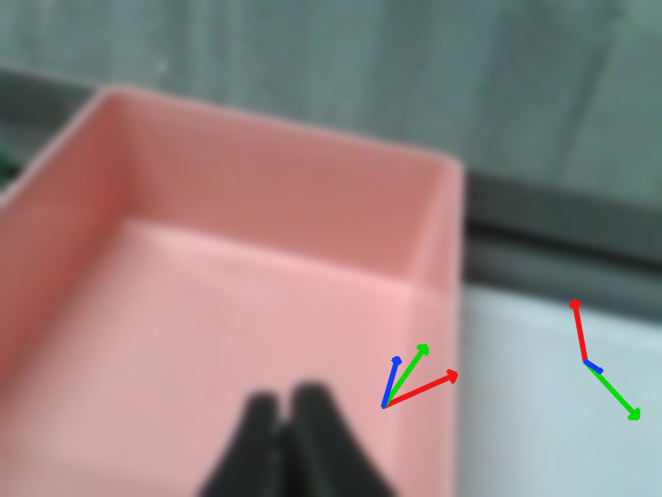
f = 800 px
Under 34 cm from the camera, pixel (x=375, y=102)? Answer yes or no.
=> no
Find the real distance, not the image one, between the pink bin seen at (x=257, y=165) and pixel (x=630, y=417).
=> approximately 28.2 cm
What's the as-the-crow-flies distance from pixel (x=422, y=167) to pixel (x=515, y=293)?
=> approximately 13.6 cm
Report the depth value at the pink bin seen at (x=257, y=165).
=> approximately 53.3 cm
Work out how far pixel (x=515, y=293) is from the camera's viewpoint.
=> approximately 59.5 cm
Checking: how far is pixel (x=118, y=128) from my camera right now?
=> approximately 52.6 cm
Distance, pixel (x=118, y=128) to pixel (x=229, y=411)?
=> approximately 20.6 cm
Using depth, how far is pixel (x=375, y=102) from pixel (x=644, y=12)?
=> approximately 44.7 cm
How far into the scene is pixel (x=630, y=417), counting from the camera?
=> approximately 51.2 cm
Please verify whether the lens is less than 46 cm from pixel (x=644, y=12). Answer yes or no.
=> no
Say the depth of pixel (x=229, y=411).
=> approximately 44.7 cm
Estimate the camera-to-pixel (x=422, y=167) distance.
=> approximately 51.9 cm
